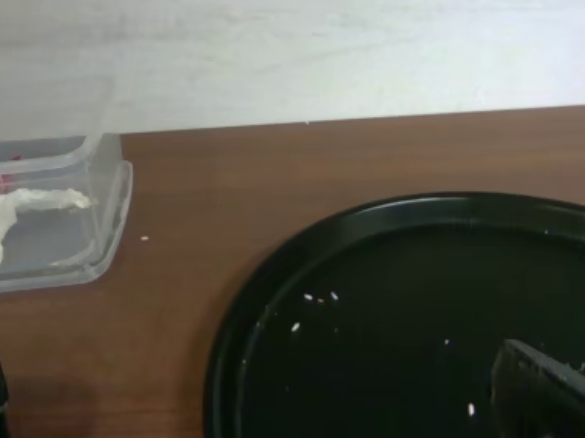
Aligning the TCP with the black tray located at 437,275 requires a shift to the right.
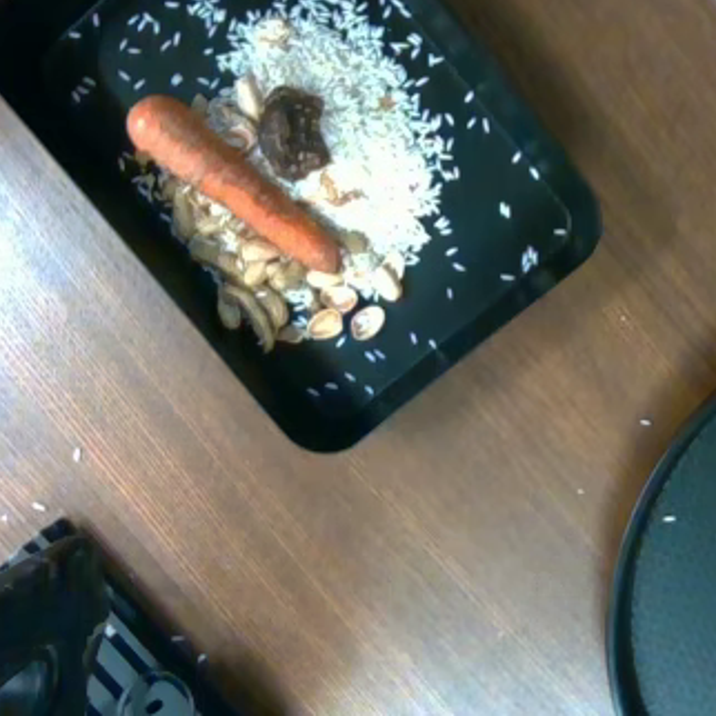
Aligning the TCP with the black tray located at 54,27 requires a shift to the left.
